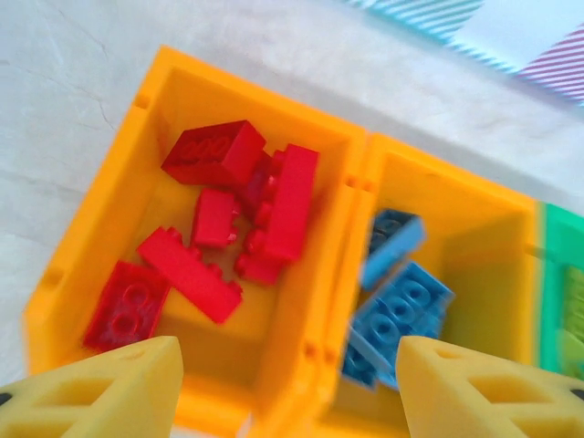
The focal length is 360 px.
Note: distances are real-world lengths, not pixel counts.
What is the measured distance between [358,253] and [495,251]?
0.368 feet

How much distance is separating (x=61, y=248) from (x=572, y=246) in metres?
0.304

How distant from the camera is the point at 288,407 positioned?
0.531ft

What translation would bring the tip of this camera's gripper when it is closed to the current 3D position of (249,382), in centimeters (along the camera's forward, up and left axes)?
(12.9, -6.6, 2.4)

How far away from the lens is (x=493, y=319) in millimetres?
214

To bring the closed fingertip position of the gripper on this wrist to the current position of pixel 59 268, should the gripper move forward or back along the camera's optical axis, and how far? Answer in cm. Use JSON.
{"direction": "forward", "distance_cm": 5.2}

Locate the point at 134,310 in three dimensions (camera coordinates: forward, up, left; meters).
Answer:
(0.197, -0.050, 0.084)

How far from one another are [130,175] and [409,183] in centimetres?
16.1

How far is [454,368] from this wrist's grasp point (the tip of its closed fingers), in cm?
4.0

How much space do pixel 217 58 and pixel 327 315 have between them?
216 mm

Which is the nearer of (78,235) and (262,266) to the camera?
(78,235)

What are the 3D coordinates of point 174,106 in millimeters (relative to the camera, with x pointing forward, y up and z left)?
(199, 64, 63)

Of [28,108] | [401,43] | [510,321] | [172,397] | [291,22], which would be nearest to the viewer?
[172,397]

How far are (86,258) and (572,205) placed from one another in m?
0.404

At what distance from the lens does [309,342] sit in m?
0.162

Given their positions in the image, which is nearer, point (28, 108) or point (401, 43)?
point (28, 108)

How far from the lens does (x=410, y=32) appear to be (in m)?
0.355

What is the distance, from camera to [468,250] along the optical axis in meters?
0.255

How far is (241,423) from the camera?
0.581ft

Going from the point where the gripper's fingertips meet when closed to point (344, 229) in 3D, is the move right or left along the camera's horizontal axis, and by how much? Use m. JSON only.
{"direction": "right", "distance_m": 0.028}

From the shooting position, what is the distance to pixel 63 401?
0.068m

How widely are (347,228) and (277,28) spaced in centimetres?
20.7

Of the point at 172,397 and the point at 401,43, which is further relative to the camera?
the point at 401,43

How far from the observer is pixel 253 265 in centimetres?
20.9

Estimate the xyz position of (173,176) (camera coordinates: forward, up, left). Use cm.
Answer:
(23.3, 2.8, 7.4)

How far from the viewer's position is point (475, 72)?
356mm

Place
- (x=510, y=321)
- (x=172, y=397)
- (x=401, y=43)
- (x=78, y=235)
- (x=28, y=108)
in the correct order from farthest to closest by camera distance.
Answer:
(x=401, y=43) > (x=28, y=108) > (x=510, y=321) > (x=78, y=235) > (x=172, y=397)
